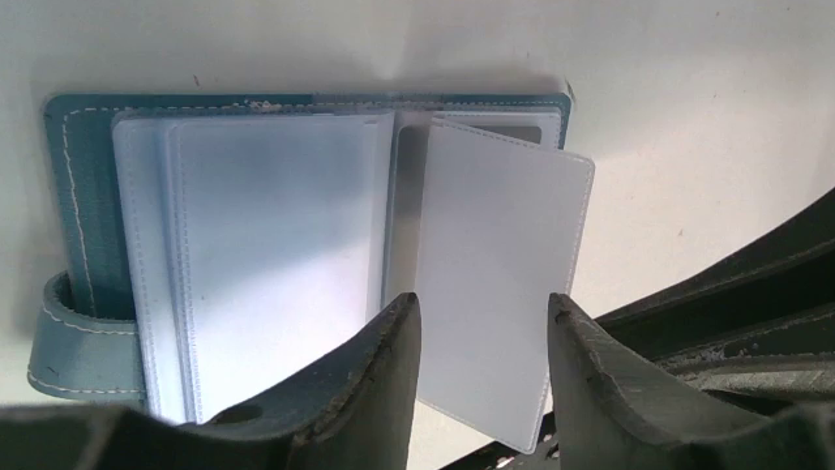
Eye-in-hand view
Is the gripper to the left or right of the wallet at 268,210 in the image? right
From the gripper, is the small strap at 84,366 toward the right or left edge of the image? left
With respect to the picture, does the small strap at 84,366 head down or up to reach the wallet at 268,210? up
